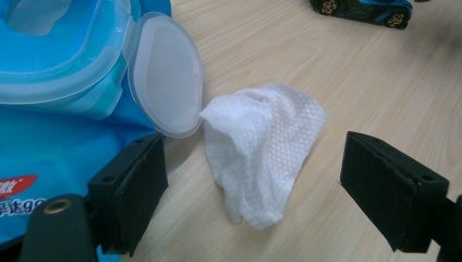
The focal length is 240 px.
Operator: For a two-finger grasp, how wide is the wipe at pixel x=264, y=121? (Unit: centimetres)
Robot: 7.3 centimetres.
Operator: How much distance separates the camera from the blue plastic wet-wipe pack at pixel x=101, y=66? (Unit: centimetres)
Robot: 11.2 centimetres.
